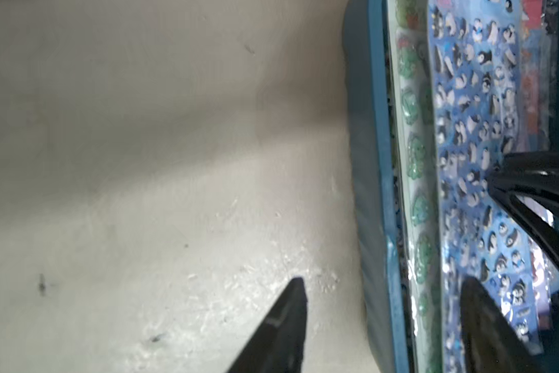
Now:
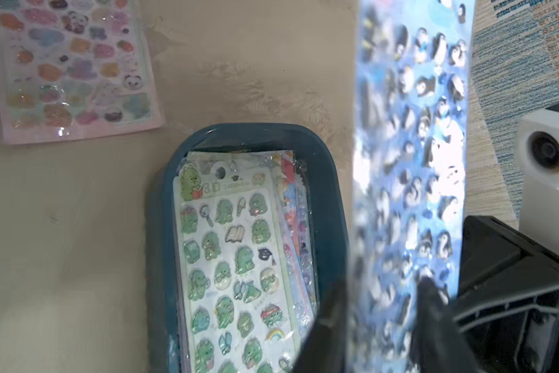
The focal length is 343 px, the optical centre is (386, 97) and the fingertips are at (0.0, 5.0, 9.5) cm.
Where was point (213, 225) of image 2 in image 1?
[432, 75]
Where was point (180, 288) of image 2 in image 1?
[397, 157]
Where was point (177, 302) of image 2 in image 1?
[395, 178]
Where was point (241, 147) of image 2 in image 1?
out of view
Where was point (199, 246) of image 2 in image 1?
[417, 101]
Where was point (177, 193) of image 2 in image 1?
[391, 9]
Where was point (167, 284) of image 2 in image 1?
[379, 155]
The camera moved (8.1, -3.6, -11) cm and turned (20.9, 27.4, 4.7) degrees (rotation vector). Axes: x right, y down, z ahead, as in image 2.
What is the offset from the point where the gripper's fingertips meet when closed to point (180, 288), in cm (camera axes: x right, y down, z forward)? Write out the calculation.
Match in image 1: (397, 157)
Lens distortion: small, but non-square pixels can throw off triangulation
Estimated depth: about 23.6 cm
Right of the camera: about -14.1 cm
Down from the camera: about 12.4 cm
Offset = (right, down, depth) - fingertips = (-14.1, 12.4, 23.6) - (0.0, 5.0, 9.5) = (-14.1, 7.4, 14.1) cm
Between the fingers? no
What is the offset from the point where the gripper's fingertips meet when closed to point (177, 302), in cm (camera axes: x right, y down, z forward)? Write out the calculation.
Match in image 1: (395, 178)
Lens distortion: small, but non-square pixels can throw off triangulation
Estimated depth: about 23.1 cm
Right of the camera: about -14.0 cm
Down from the camera: about 13.0 cm
Offset = (right, down, depth) - fingertips = (-14.0, 13.0, 23.1) - (0.0, 5.0, 9.5) = (-14.0, 8.0, 13.6) cm
Between the fingers? no
